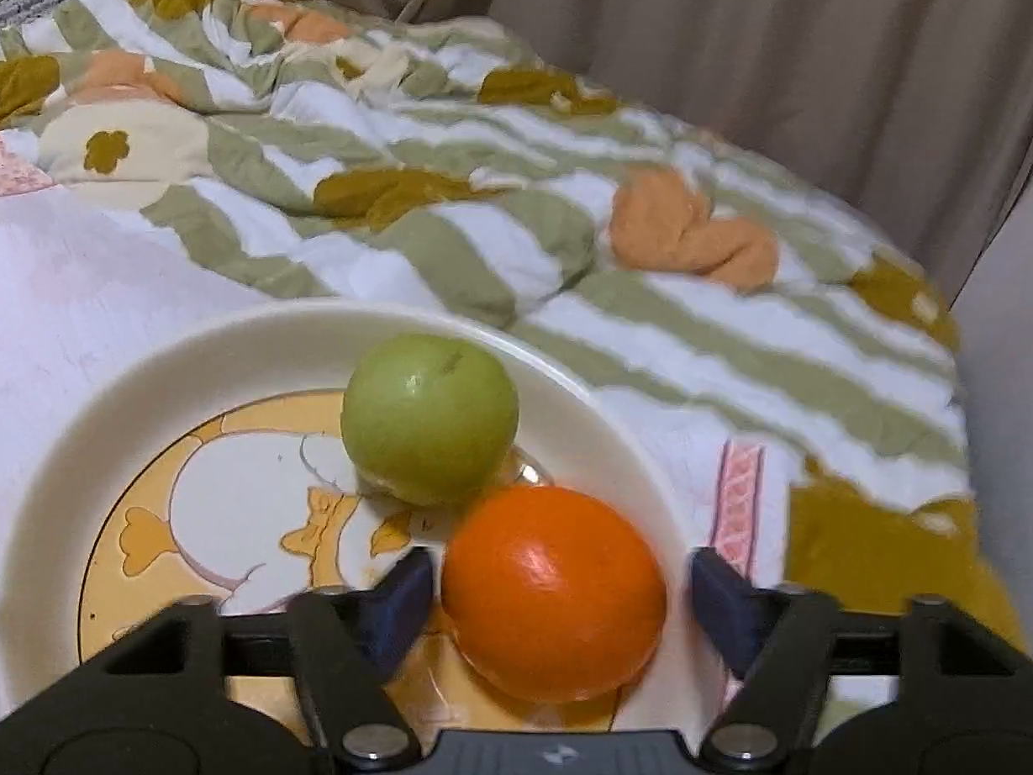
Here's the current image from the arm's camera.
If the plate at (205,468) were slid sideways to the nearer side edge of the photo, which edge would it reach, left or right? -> Left.
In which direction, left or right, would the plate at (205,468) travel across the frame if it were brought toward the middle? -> Right.
